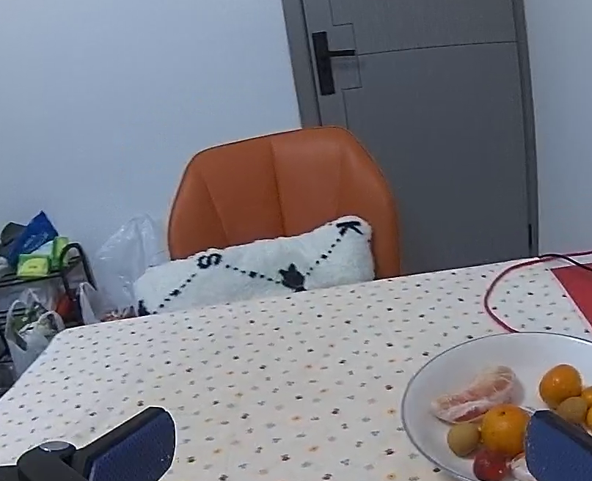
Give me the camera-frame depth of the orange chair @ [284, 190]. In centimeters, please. 117.9
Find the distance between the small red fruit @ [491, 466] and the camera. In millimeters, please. 349
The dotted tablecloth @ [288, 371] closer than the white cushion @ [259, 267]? yes
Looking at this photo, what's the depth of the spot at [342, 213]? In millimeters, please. 1140
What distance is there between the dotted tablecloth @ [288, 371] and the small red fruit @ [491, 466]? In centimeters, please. 26.6
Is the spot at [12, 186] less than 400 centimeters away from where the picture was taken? yes
